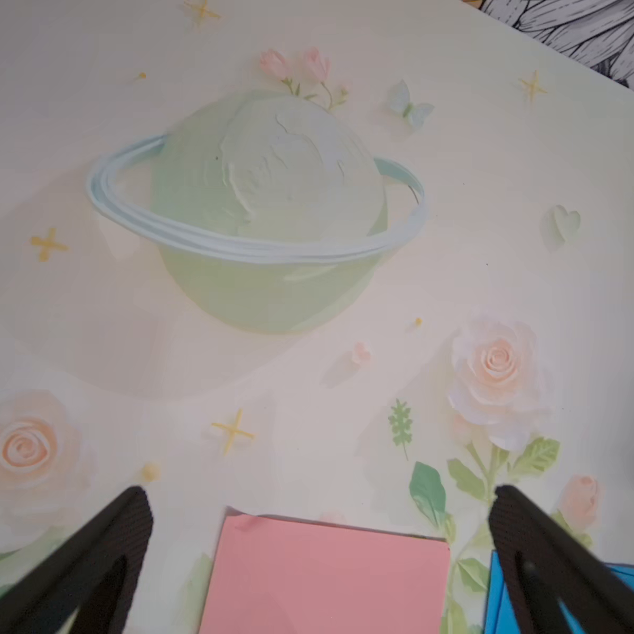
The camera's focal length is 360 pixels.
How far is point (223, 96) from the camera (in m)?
0.282
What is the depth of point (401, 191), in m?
0.313
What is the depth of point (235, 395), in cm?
26.8
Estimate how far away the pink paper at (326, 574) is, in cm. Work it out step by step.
Physical size ≈ 18.7 cm
Edge pixels: (212, 574), (447, 574)
Apparent size = 447 - 212 = 235 px
Depth = focal length · physical size / apparent size = 360 · 18.7 / 235 = 28.6 cm
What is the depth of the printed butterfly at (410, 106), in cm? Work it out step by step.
Physical size ≈ 3.6 cm
Edge pixels: (393, 92), (425, 119)
Apparent size = √((425 - 393)² + (119 - 92)²) = 42 px
Depth = focal length · physical size / apparent size = 360 · 3.6 / 42 = 30.9 cm
